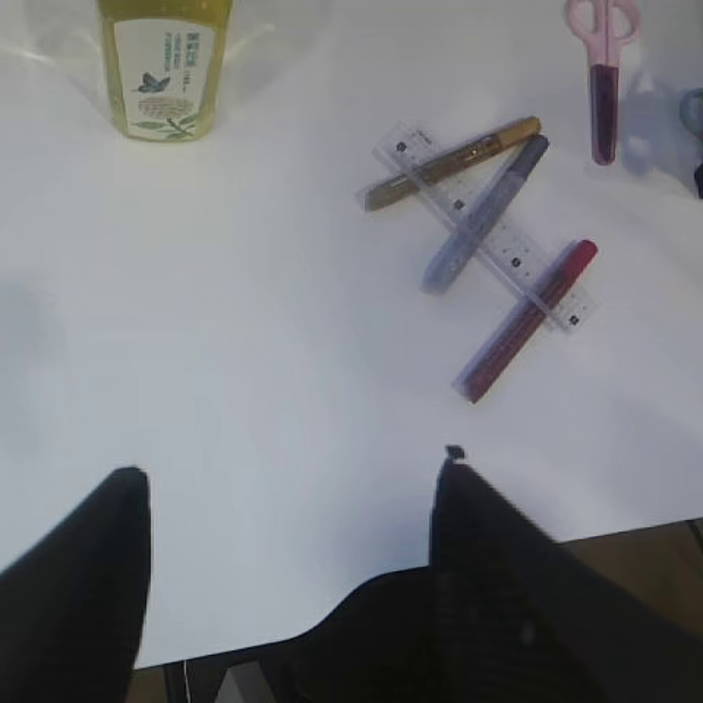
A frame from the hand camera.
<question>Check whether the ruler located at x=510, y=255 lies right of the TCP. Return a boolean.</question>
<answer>True</answer>
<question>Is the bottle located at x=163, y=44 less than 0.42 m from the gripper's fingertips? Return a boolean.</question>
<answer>True</answer>
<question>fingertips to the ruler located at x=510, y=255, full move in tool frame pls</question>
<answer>0.139 m right, 0.046 m down, 0.334 m forward</answer>
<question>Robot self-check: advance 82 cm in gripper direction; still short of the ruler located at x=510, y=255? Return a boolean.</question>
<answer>False</answer>
